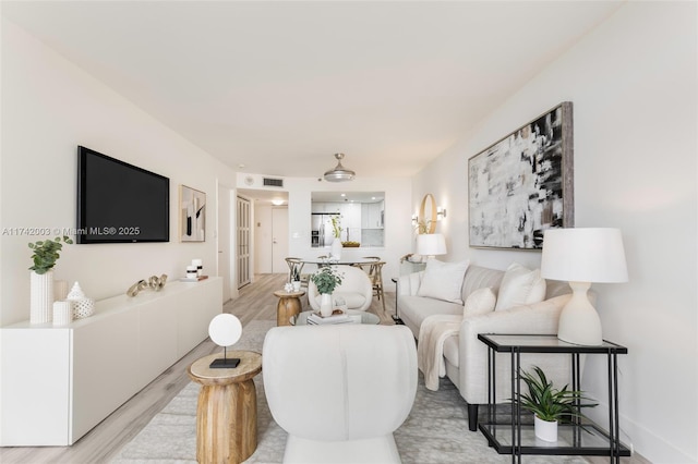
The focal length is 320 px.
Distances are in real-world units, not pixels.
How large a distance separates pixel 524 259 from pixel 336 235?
3.97 meters

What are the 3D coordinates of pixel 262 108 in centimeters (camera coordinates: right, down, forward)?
(-91, -130, 339)

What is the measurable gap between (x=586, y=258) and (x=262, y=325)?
3.93m

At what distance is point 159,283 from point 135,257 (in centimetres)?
40

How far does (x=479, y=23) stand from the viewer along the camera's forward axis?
2.05 meters

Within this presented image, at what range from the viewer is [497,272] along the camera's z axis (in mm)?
3266

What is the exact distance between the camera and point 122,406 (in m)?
2.41

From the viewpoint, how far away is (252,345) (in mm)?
3676

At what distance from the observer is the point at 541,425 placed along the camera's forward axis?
1.92m

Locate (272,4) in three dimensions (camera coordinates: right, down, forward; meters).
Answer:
(-0.45, -1.34, 1.89)

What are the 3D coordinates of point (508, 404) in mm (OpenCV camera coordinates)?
(1119, 1210, 2254)

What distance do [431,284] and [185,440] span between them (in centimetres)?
286

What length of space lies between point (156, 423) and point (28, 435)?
0.68 metres

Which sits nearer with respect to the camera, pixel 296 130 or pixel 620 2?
pixel 620 2

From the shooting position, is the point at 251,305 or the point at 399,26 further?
the point at 251,305

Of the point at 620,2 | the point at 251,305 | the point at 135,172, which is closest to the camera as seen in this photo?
the point at 620,2

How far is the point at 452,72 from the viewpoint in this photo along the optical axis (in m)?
2.66

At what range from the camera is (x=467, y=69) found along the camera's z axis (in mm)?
2611

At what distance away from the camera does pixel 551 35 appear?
2197 millimetres

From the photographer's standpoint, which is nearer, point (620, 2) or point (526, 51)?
point (620, 2)

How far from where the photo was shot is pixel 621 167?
2.00 m

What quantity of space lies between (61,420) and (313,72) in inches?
116

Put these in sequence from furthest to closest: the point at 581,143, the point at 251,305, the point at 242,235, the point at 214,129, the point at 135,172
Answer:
the point at 242,235 > the point at 251,305 > the point at 214,129 > the point at 135,172 > the point at 581,143
